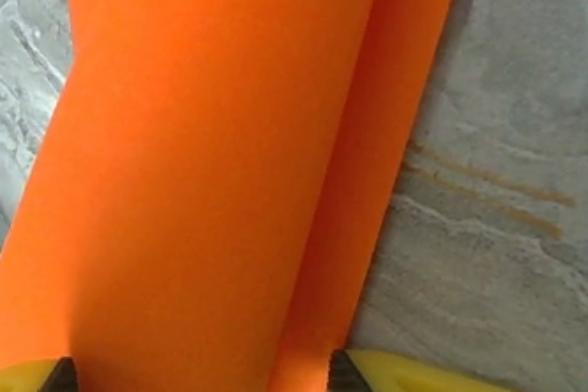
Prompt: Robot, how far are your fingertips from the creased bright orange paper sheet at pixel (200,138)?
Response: Roughly 39 millimetres.

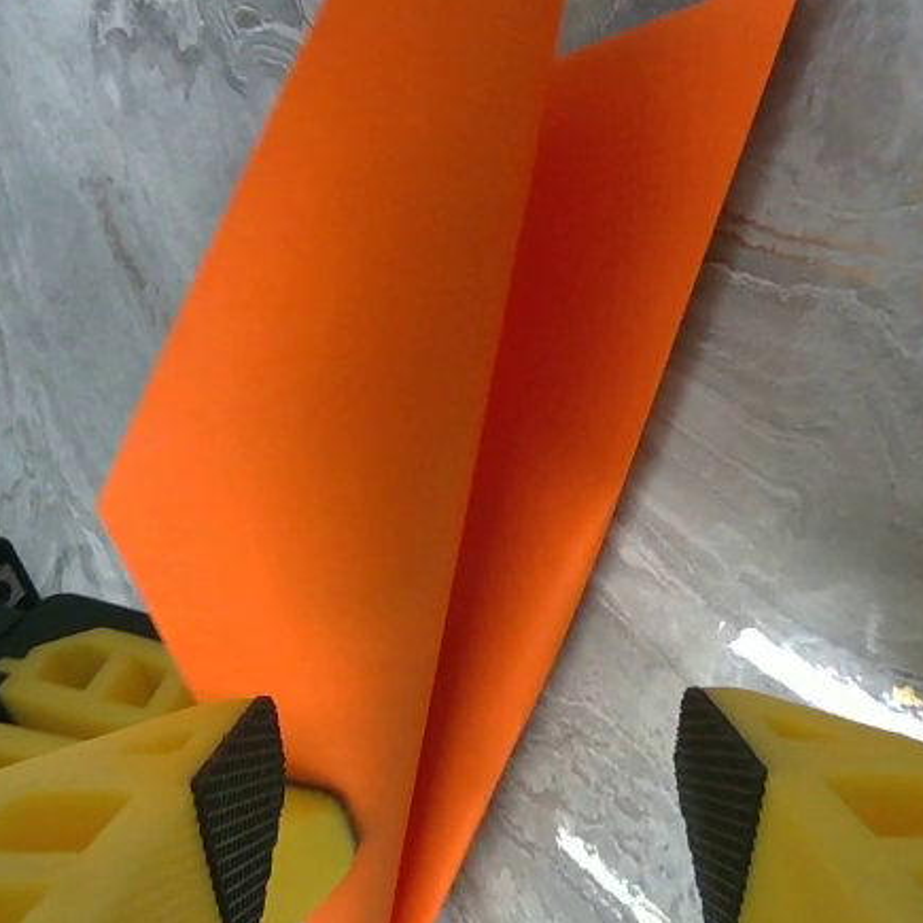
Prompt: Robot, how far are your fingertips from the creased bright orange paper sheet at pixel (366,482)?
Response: Roughly 32 millimetres.

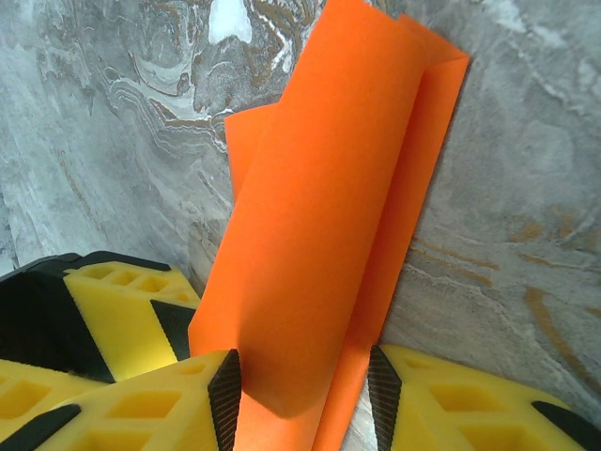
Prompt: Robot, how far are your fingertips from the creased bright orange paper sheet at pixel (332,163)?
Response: Roughly 53 millimetres.

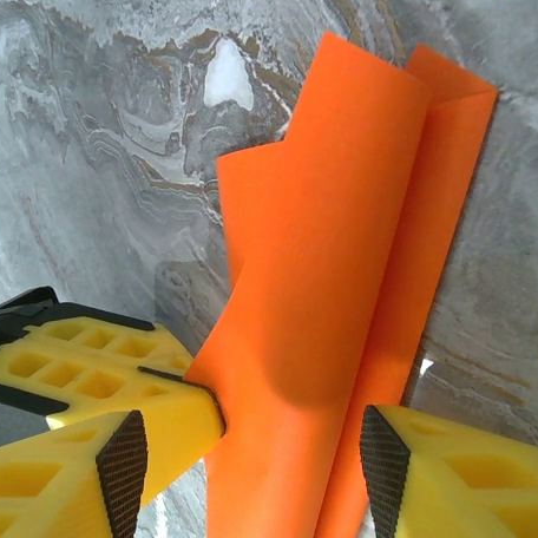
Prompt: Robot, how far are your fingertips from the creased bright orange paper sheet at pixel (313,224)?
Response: Roughly 43 millimetres.

